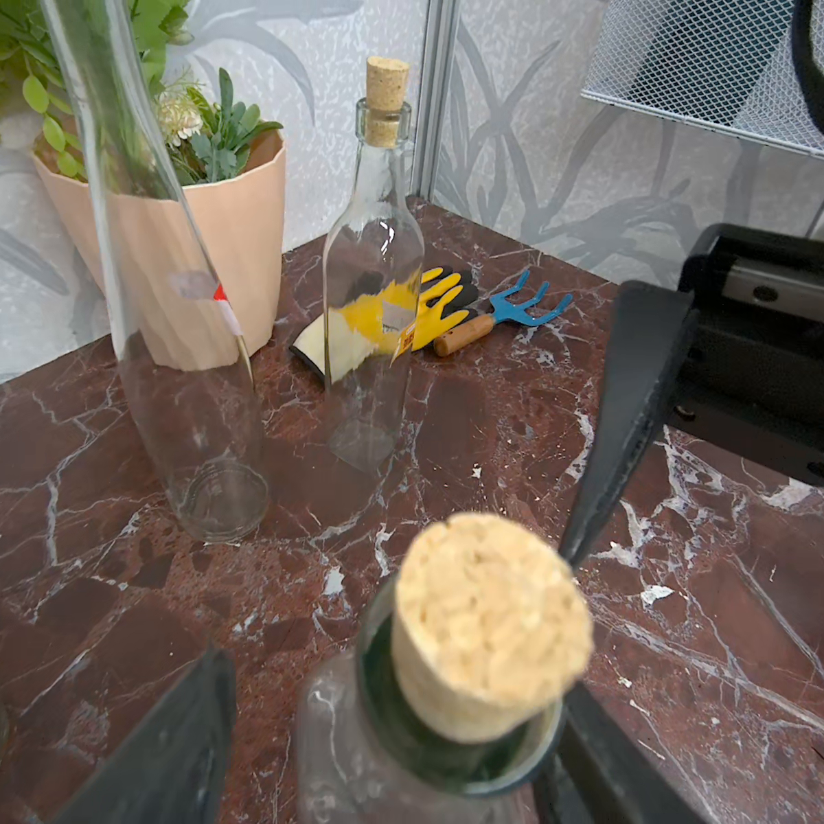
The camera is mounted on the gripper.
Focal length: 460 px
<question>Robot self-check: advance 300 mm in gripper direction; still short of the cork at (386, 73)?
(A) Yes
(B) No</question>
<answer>B</answer>
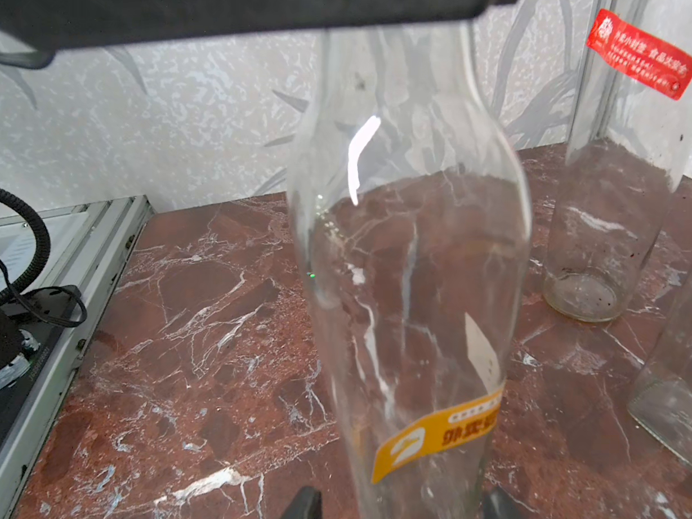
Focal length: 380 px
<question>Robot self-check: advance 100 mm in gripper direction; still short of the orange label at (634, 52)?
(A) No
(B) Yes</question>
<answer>B</answer>
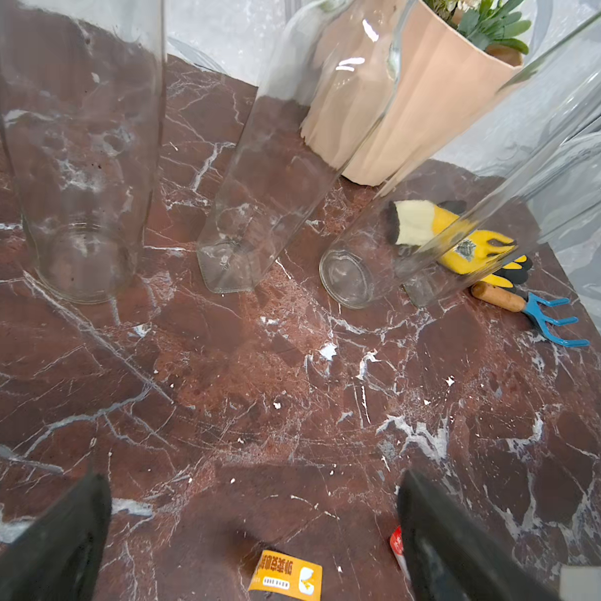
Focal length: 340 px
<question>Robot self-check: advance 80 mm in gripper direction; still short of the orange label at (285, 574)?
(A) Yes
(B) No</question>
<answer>B</answer>
